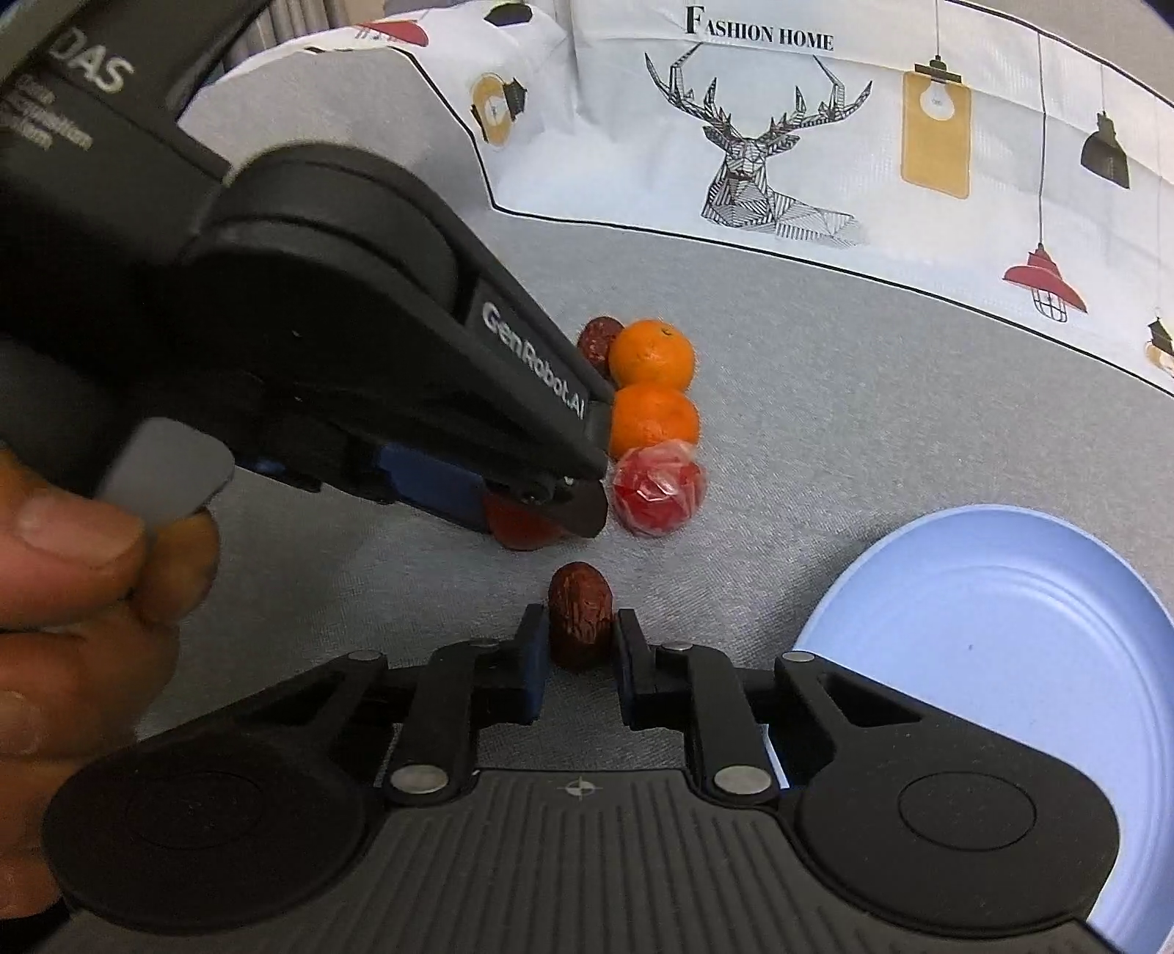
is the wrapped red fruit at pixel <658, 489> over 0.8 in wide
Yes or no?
Yes

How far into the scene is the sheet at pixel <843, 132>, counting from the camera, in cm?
Its depth is about 33.1 cm.

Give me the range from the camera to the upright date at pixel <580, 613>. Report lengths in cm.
That's 14.7 cm.

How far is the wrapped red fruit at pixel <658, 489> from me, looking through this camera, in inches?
It's about 7.0 in away.

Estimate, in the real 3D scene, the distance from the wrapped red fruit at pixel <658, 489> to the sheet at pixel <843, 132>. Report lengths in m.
I get 0.369 m.

